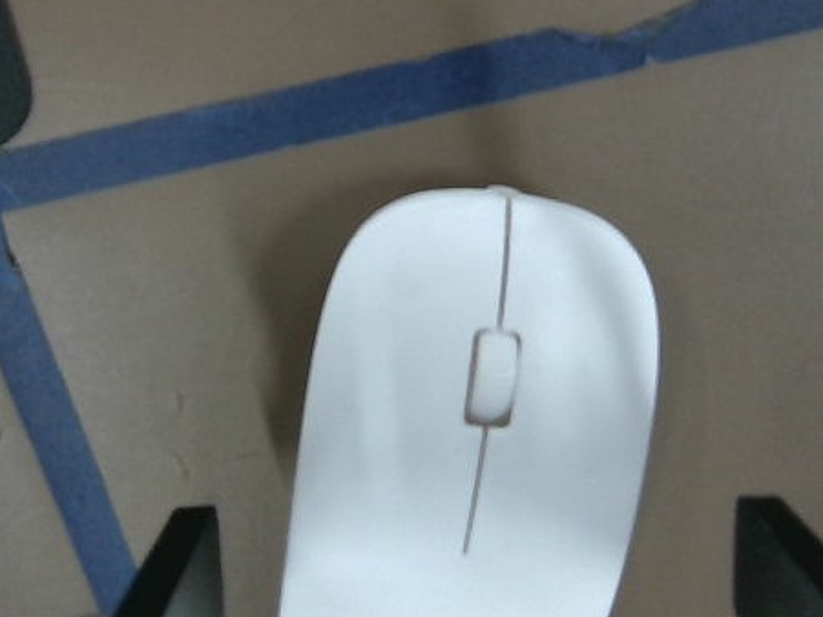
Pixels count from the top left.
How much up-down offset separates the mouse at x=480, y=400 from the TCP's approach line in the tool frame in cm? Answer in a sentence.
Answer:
In the gripper's frame, the mouse at x=480, y=400's up/down displacement from the approach line is 3.1 cm up.
